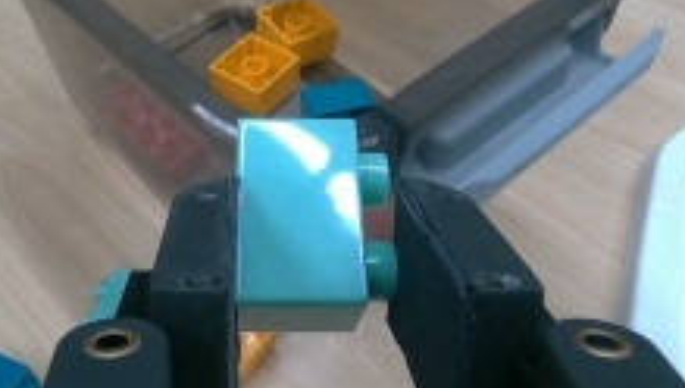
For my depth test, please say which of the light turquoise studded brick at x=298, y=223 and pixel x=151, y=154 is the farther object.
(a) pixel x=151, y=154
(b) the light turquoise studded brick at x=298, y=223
a
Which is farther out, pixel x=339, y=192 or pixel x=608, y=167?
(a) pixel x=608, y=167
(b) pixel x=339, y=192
a
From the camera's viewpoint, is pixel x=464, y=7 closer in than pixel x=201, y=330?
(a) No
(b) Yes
a
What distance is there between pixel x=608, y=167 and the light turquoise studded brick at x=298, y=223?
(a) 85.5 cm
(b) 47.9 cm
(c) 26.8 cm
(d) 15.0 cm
c
